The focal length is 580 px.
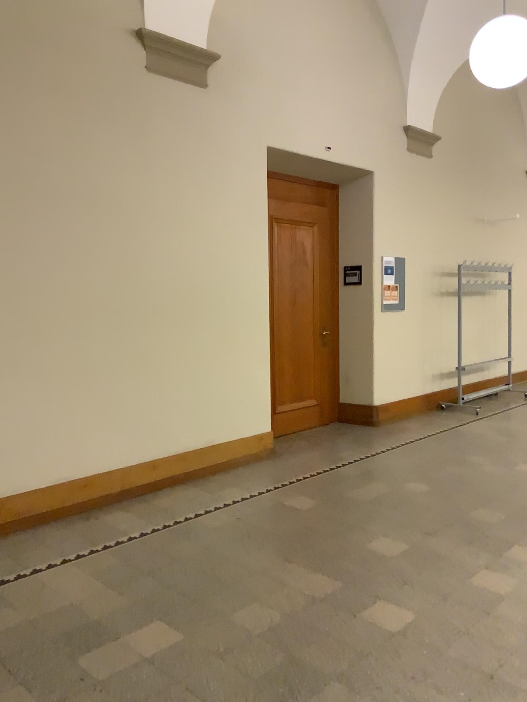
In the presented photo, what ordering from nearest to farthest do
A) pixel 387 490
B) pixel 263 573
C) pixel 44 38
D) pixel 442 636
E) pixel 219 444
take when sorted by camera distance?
pixel 442 636 < pixel 263 573 < pixel 44 38 < pixel 387 490 < pixel 219 444

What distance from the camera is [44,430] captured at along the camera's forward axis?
3701 mm

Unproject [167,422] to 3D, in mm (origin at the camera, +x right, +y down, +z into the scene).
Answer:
(-720, 600, 4418)

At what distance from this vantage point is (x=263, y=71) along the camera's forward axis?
4.94 meters

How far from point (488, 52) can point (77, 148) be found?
119 inches

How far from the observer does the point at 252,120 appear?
15.9ft

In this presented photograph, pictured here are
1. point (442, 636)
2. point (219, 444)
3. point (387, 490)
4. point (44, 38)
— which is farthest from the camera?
point (219, 444)

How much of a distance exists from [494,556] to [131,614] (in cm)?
183

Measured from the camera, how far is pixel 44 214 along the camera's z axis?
11.9 feet

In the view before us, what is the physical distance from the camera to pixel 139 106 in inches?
162

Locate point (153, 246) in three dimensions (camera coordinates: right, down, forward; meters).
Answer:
(-0.79, -0.71, 4.25)

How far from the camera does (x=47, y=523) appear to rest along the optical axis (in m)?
3.59

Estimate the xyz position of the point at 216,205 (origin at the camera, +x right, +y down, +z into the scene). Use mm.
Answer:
(-366, -1107, 4684)

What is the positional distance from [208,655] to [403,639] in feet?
2.53

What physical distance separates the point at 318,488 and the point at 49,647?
2.25 m

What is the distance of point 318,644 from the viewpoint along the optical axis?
7.52 feet

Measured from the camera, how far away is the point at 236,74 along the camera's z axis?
4.76m

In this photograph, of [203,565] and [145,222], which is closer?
[203,565]

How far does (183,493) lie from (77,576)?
1287 mm

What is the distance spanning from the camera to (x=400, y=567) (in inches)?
115

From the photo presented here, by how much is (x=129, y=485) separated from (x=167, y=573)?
132cm

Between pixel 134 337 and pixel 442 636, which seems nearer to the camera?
pixel 442 636

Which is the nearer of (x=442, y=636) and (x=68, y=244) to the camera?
(x=442, y=636)
